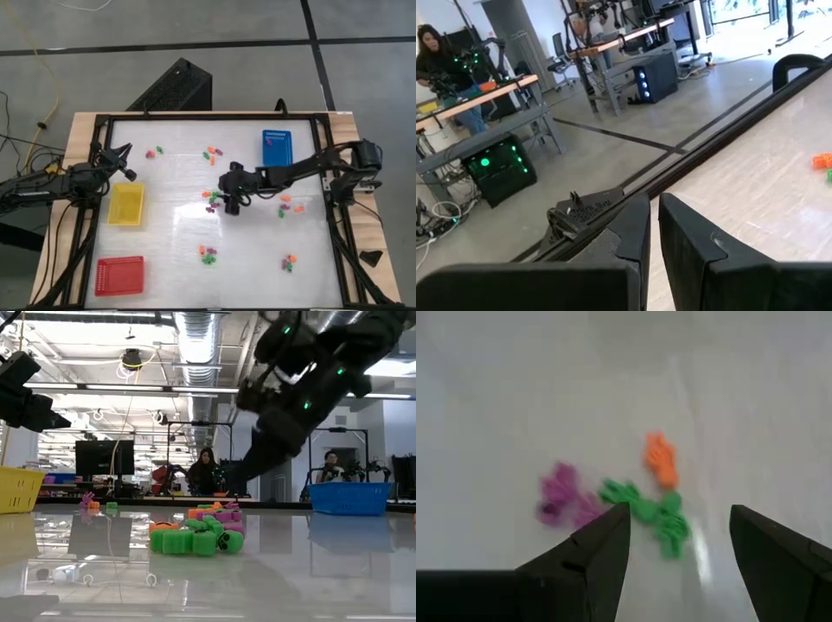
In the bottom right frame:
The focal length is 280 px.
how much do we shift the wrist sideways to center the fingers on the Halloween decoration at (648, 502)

Should be 1.4 cm to the left.

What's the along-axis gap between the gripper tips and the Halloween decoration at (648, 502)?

I'd say 4.6 cm.

